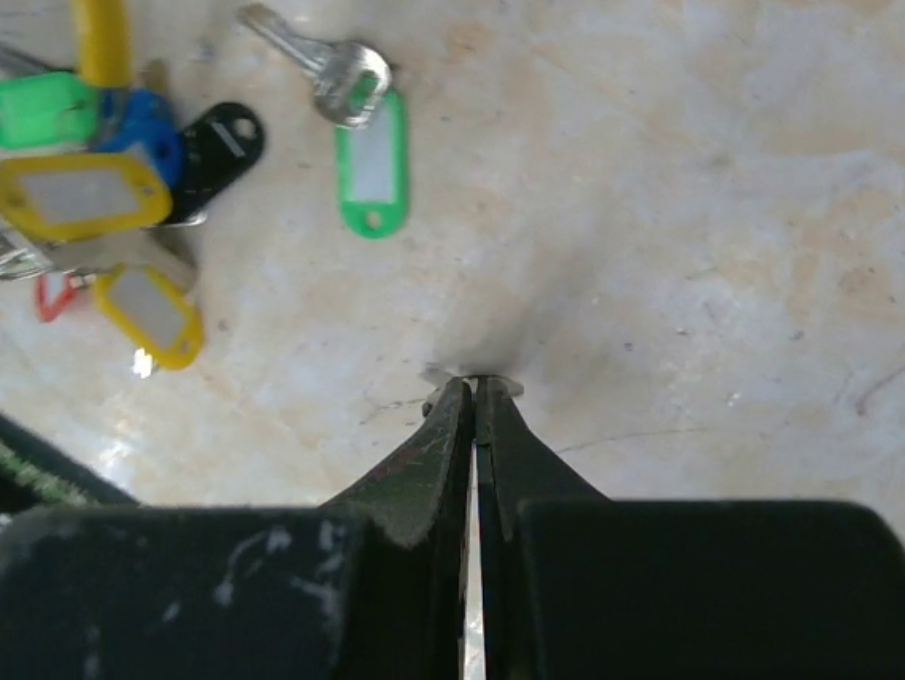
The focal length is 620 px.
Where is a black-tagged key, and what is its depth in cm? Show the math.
Pixel: (226, 140)
Edges: (181, 136), (225, 188)
Size in the image = sqrt((225 - 181)^2 + (188 - 136)^2) = 68 px
Physical size: about 2.1 cm
Distance = focal length * physical size / size in the image = 620 * 2.1 / 68 = 19.1 cm
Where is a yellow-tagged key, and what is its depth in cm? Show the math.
Pixel: (77, 196)
Edges: (76, 155), (82, 238)
Size in the image = sqrt((82 - 76)^2 + (238 - 155)^2) = 83 px
Physical size: about 2.2 cm
Distance = focal length * physical size / size in the image = 620 * 2.2 / 83 = 16.4 cm
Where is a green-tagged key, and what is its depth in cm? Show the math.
Pixel: (48, 108)
Edges: (39, 75), (46, 145)
Size in the image = sqrt((46 - 39)^2 + (145 - 75)^2) = 70 px
Physical size: about 2.2 cm
Distance = focal length * physical size / size in the image = 620 * 2.2 / 70 = 19.5 cm
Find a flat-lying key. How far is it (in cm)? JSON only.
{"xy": [353, 77], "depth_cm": 18.6}
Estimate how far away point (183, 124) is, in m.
0.20
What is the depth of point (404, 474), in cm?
8.7
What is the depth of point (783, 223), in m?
0.18
